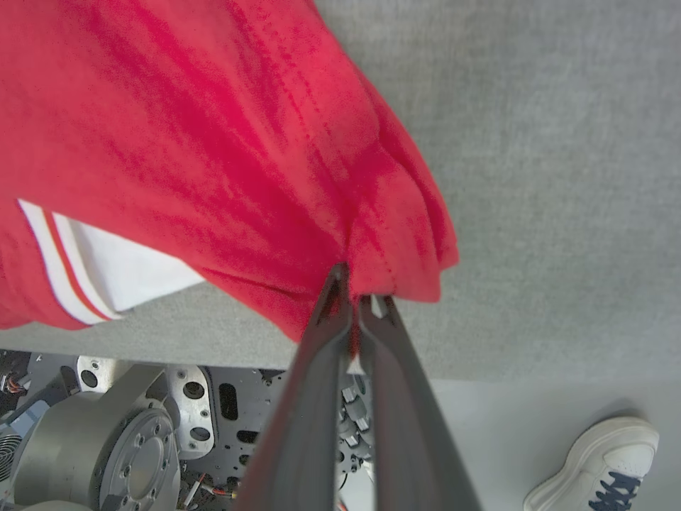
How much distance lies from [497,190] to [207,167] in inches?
4.03

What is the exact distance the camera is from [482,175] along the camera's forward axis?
0.400 ft

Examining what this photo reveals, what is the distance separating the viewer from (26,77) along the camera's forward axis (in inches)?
4.41

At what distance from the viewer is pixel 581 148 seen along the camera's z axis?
0.373 feet

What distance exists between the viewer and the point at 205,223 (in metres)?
0.12

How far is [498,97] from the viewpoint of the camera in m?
0.11

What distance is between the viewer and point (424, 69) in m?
0.11

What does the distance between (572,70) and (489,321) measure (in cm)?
9.9

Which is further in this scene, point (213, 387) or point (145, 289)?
point (213, 387)

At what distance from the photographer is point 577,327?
0.15 metres

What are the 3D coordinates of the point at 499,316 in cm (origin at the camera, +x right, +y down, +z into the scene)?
(6.9, 2.6, 14.8)

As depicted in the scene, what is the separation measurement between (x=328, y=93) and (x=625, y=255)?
12.7 cm

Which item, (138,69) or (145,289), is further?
(145,289)

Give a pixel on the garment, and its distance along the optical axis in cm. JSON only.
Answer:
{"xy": [145, 107], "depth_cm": 11.4}

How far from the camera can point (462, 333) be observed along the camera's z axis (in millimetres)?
154

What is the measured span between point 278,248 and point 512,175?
8.7 cm

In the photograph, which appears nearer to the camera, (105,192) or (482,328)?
(105,192)

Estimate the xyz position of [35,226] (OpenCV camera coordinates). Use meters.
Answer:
(-0.118, -0.011, 0.134)
